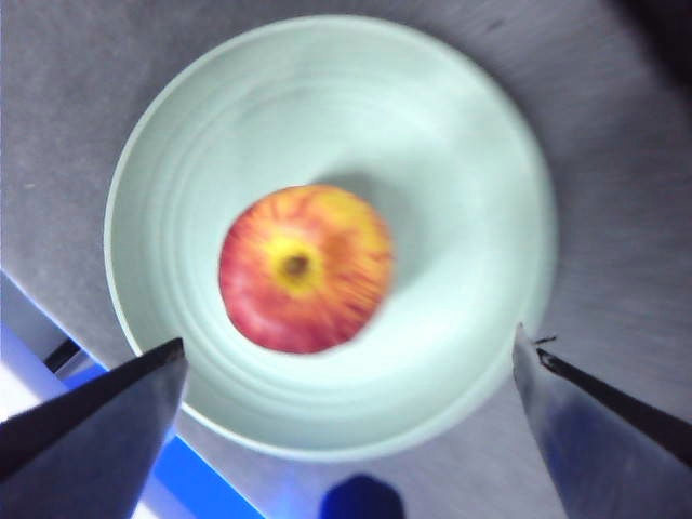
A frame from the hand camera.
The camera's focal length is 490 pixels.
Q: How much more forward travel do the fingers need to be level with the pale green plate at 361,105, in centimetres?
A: 12.1 centimetres.
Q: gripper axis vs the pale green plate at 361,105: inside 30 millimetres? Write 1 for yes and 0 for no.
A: 0
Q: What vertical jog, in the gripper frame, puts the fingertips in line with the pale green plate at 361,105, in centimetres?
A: 5.7 centimetres up.
